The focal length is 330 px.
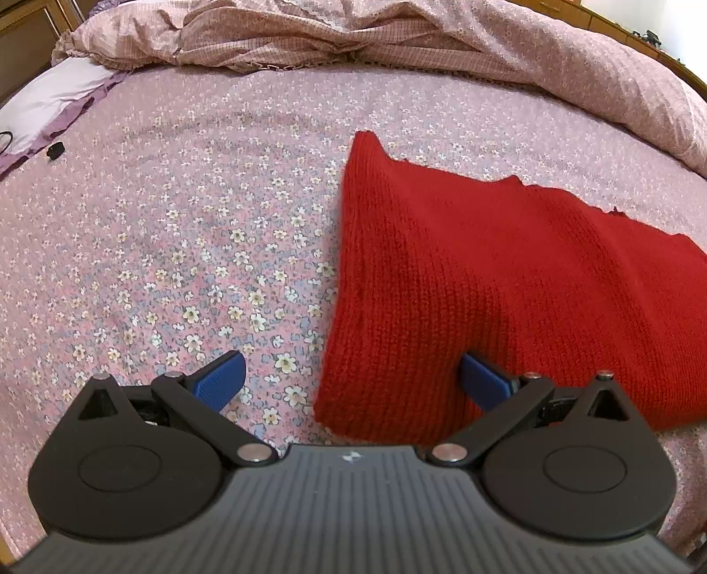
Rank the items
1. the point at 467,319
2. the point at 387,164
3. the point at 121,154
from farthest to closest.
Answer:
the point at 121,154 > the point at 387,164 > the point at 467,319

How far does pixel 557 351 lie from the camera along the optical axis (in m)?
0.134

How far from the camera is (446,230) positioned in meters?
0.188

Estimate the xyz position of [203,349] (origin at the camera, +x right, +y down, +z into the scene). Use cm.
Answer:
(-8.8, 4.2, 17.7)

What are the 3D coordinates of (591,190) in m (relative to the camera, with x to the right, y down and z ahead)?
(0.287, -0.105, 0.313)

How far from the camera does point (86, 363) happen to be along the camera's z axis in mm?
159

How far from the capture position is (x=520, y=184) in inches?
10.55

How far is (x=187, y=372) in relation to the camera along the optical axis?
0.167 metres

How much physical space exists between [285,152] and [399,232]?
17.7cm

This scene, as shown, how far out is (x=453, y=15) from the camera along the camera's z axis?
0.383 m

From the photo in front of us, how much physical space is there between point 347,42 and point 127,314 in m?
0.511

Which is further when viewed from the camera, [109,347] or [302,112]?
[302,112]

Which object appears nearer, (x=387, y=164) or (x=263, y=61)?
(x=387, y=164)

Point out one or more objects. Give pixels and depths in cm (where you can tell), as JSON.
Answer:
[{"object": "pink floral bedsheet", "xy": [176, 220], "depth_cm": 23.6}, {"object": "red knitted garment", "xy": [507, 282]}, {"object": "crumpled pink duvet", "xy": [397, 39], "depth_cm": 41.7}]

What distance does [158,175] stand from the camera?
0.274 meters

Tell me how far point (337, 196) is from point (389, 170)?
0.050 metres

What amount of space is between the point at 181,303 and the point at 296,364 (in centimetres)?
8.8

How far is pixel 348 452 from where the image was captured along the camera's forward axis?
61mm
